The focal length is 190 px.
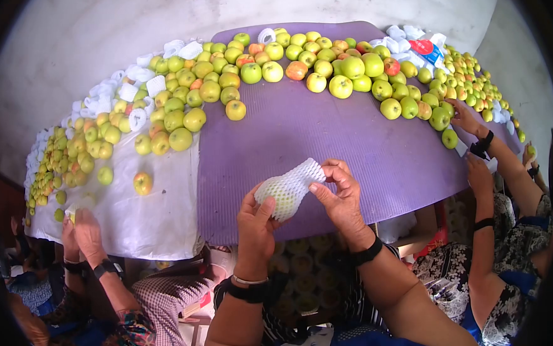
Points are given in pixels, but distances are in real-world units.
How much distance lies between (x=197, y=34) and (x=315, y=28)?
0.506 metres

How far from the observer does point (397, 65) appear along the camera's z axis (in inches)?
17.40

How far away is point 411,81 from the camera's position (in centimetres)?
54.3

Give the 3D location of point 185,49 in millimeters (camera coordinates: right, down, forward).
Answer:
(-325, -447, 537)

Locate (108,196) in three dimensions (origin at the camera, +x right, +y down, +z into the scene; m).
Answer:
(-0.546, 0.078, 0.447)

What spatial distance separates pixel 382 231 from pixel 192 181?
71.3 cm

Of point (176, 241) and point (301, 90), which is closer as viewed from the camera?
point (176, 241)

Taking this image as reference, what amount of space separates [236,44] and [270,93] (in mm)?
285

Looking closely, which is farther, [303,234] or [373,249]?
[303,234]

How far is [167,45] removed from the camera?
0.561 metres

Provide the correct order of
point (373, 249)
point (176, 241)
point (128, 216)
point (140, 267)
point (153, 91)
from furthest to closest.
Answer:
1. point (140, 267)
2. point (153, 91)
3. point (128, 216)
4. point (176, 241)
5. point (373, 249)

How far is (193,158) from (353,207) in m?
0.402

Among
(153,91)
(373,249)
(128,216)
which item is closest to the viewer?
(373,249)

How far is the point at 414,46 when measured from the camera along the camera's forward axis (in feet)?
1.745

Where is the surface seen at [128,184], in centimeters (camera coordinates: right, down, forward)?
(-44.3, 3.7, 45.5)

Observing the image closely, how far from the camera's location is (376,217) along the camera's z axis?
0.382 meters

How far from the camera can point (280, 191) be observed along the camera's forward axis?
0.305m

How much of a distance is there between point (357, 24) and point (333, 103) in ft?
1.852

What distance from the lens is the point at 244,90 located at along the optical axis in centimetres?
54.6

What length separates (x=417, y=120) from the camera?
1.558 feet

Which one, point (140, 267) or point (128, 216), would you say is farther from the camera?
point (140, 267)

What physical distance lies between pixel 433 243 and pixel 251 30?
1176mm

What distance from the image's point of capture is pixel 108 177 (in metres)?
0.446
